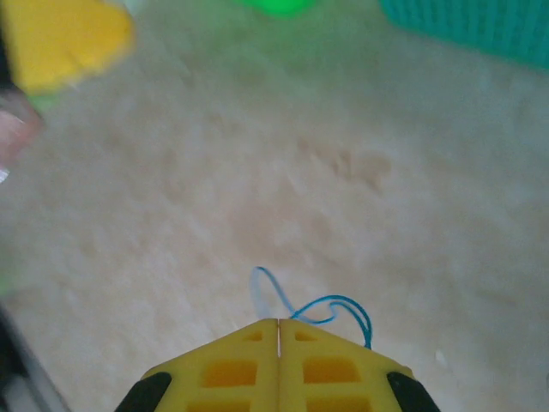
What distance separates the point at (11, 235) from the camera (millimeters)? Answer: 359 millimeters
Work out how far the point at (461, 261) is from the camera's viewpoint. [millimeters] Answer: 199 millimeters
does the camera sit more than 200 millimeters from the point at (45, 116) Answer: yes
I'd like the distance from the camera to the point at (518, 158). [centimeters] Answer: 20.7 centimeters
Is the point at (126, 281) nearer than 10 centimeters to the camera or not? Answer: no
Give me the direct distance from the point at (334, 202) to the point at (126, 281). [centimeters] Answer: 18.5 centimeters
